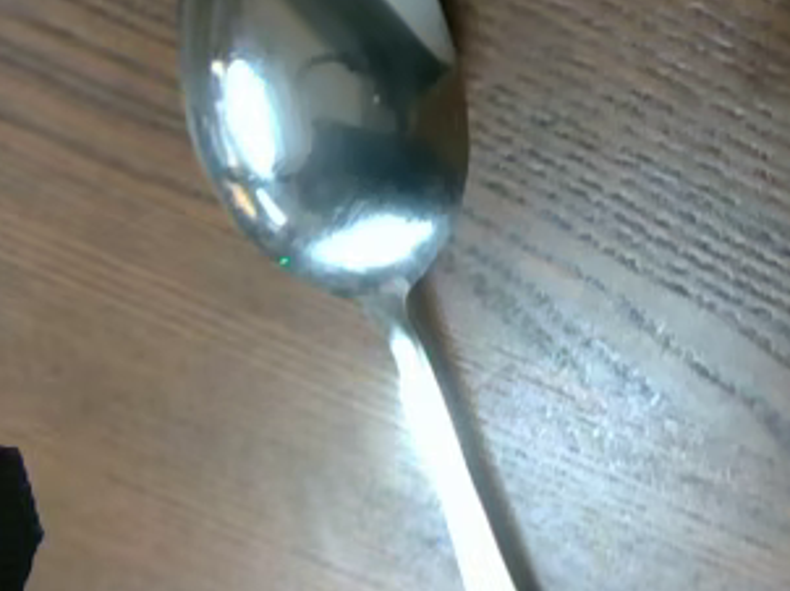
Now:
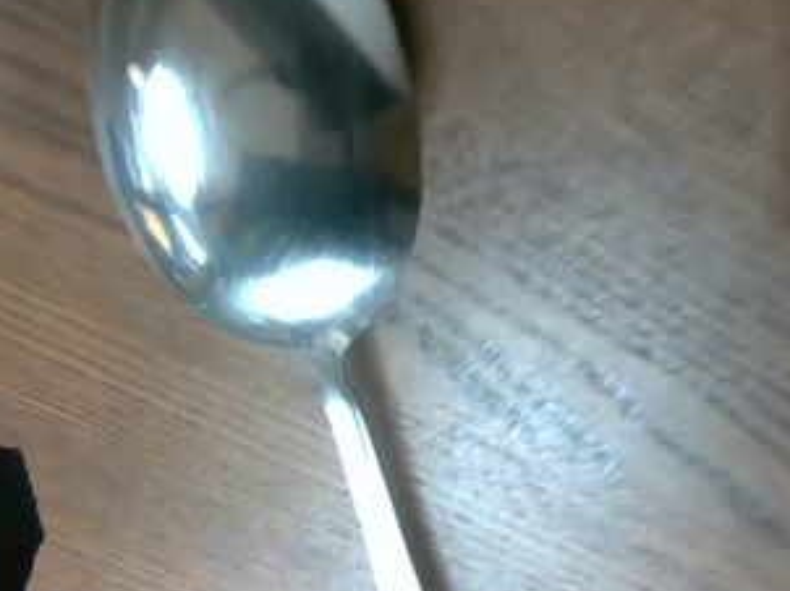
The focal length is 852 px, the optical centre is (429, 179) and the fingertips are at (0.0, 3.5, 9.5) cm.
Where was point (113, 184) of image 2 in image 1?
[203, 163]
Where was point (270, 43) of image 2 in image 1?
[332, 28]
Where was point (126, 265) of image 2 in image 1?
[213, 232]
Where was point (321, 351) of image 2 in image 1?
[386, 297]
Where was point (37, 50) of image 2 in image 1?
[132, 46]
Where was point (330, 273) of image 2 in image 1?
[392, 226]
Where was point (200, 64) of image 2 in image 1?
[272, 49]
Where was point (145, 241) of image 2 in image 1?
[232, 212]
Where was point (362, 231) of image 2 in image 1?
[419, 186]
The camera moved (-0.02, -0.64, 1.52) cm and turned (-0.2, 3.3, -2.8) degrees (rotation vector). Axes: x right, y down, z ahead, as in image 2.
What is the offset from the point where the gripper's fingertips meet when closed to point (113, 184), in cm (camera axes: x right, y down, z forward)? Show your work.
Match in image 1: (203, 163)
Lens distortion: small
Corrected for the turn = (203, 163) rotated by (0.2, -3.3, 2.8) degrees = (151, 147)
Shift in x = 151 - 113 = 38 px
Pixels from centre = 151 - 429 = -278 px
Depth = (focal length × move right - pixels from centre × move ahead) / shift = (852 × (-0.02) - (-278) × 1.52) / 38 = (-17.04 - (-422.56)) / 38 = 405.52 / 38 = 10.7 cm
Right of the camera = (x - centre x) × depth / focal length = (113 - 429) × 10.7 / 852 = -4.0 cm
Down from the camera = (y - centre y) × depth / focal length = (184 - 179) × 10.7 / 852 = 0.1 cm
From the fingertips = (right, down, depth) - fingertips = (-4.0, 0.1, 10.7) - (0.0, 3.5, 9.5) = (-4.0, -3.4, 1.2) cm
Is that point where the fingertips would close? no
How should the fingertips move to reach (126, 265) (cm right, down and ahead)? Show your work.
Match in image 1: (213, 232)
Lens distortion: small
Corrected for the turn = (213, 232) rotated by (0.2, -3.3, 2.8) degrees = (158, 218)
Shift in y = 218 - 265 = -47 px
Pixels from centre = 218 - 179 = 39 px
Depth = (focal length × move down - pixels from centre × move ahead) / shift = (852 × (-0.64) - 39 × 1.52) / (-47) = (-545.28 - 59.28) / (-47) = -604.56 / (-47) = 12.9 cm
Right of the camera = (x - centre x) × depth / focal length = (126 - 429) × 12.9 / 852 = -4.6 cm
Down from the camera = (y - centre y) × depth / focal length = (265 - 179) × 12.9 / 852 = 1.3 cm
From the fingertips = (right, down, depth) - fingertips = (-4.6, 1.3, 12.9) - (0.0, 3.5, 9.5) = (-4.6, -2.2, 3.4) cm
Is that point where the fingertips would close? no
